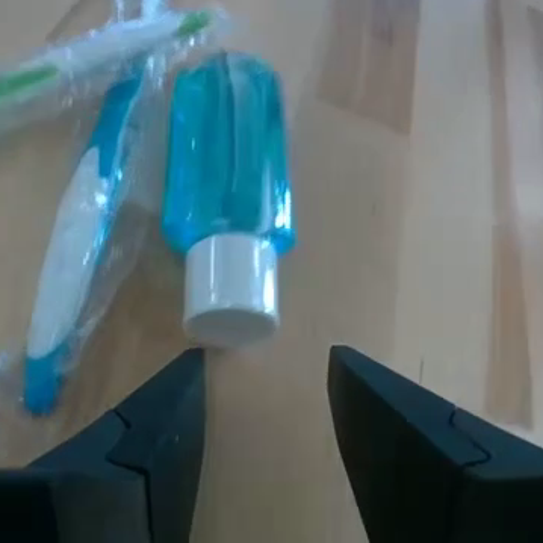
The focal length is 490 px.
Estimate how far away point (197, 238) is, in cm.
11.9
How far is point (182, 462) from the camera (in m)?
0.076
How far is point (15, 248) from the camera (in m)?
0.125
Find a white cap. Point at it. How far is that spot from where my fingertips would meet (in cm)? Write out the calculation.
Where the fingertips would meet: pixel (273, 361), depth ≈ 11.0 cm
White cap: pixel (232, 286), depth ≈ 10.8 cm
Ahead = object depth − fingertip depth = 10.8 − 11.0 = -0.2 cm
Right of the fingertips ≈ -0.9 cm
Down from the fingertips ≈ -1.7 cm
Distance = √(ahead² + right² + down²) = √((-0.2)² + (-0.9)² + (-1.7)²) = 1.9 cm
